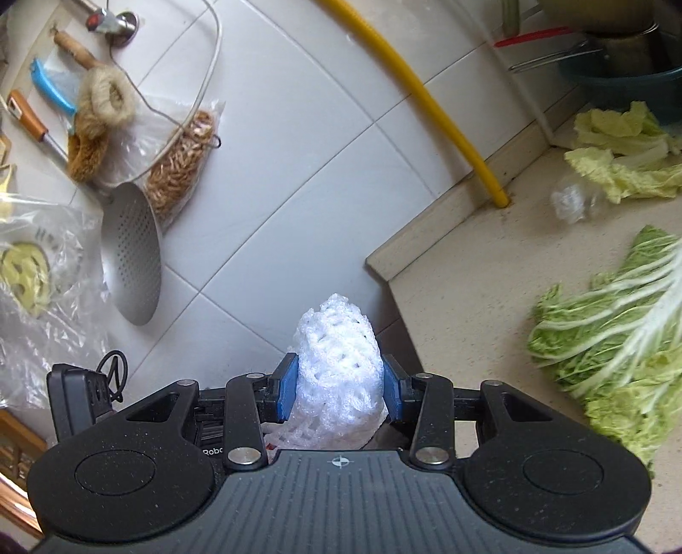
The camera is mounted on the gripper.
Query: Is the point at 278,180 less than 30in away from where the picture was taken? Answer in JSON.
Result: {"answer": true}
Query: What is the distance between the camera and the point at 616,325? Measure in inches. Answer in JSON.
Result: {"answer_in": 6.0}
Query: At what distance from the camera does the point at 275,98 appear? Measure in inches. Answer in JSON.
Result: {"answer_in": 12.1}
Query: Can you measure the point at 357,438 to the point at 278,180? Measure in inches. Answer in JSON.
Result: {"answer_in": 12.5}
